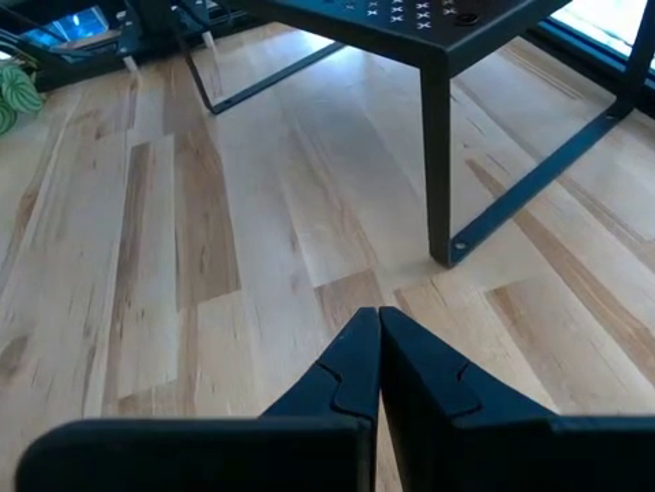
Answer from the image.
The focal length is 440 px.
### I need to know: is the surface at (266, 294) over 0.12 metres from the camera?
Yes.

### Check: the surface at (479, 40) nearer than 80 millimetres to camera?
No.

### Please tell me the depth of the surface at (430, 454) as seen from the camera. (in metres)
0.064

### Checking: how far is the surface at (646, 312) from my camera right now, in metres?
0.220

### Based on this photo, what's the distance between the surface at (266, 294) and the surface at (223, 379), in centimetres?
5.9

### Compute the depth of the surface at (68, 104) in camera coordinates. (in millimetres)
558

